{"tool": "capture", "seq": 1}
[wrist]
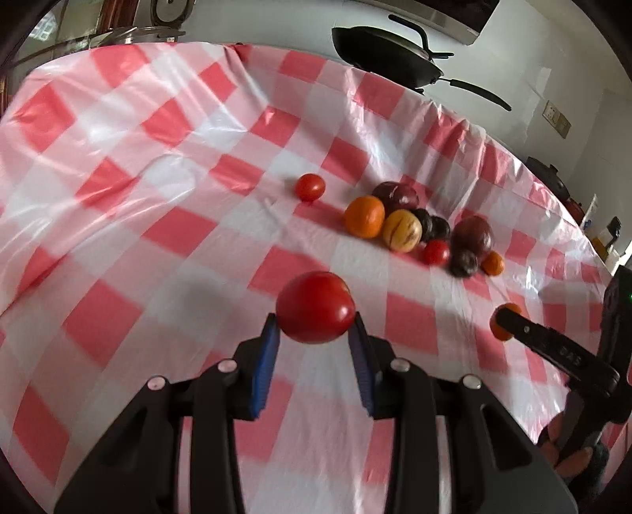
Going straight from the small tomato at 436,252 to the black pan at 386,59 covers 46.4 centimetres.
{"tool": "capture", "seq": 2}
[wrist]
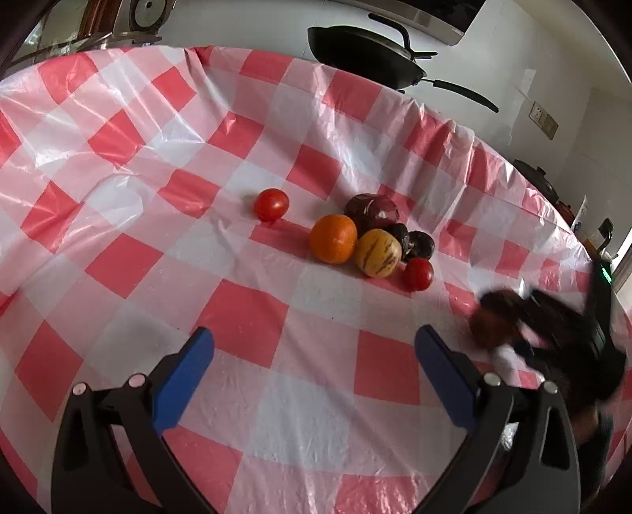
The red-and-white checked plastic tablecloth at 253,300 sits 17.1 centimetres from the camera.
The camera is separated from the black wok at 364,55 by 36.6 centimetres.
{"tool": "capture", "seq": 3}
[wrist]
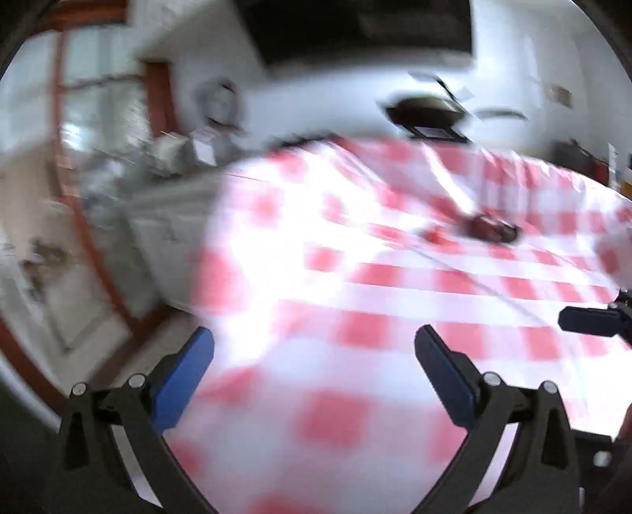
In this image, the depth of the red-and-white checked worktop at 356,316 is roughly 29.1 centimetres.
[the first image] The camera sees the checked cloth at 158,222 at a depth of 19.3 centimetres.
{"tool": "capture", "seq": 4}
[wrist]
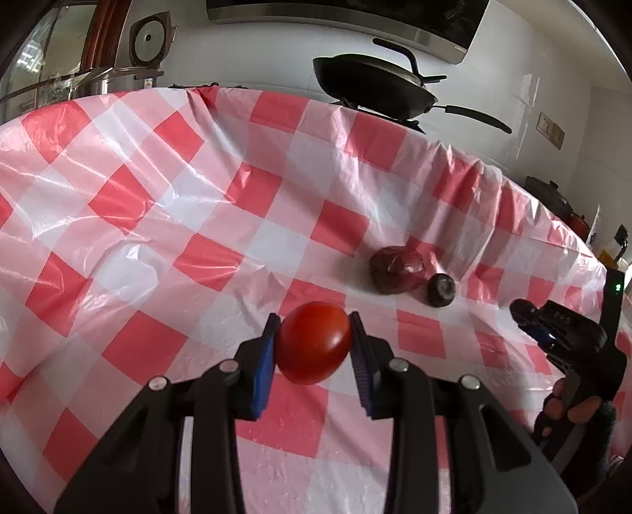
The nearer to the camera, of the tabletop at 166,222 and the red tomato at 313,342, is the red tomato.
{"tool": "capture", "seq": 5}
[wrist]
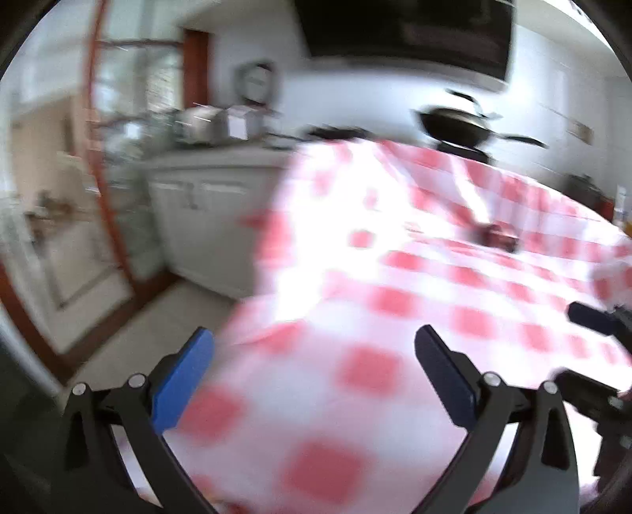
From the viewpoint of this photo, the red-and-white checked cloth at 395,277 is 35.9 centimetres away.
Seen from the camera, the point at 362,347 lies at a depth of 25.1 centimetres.
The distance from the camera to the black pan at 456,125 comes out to 57.3 centimetres.
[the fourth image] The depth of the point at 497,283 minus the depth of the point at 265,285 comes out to 5.0 centimetres.
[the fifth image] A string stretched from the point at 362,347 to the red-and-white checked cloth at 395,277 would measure 14.7 centimetres.
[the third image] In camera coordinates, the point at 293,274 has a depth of 30.7 centimetres.
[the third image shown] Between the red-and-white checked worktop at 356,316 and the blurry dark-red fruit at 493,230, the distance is 34.3 centimetres.
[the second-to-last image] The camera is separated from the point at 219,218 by 24.3 centimetres.
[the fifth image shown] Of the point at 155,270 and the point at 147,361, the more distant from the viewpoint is the point at 155,270.
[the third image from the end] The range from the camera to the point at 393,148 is 43.9 centimetres.
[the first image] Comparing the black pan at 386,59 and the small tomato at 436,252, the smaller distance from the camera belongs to the small tomato.
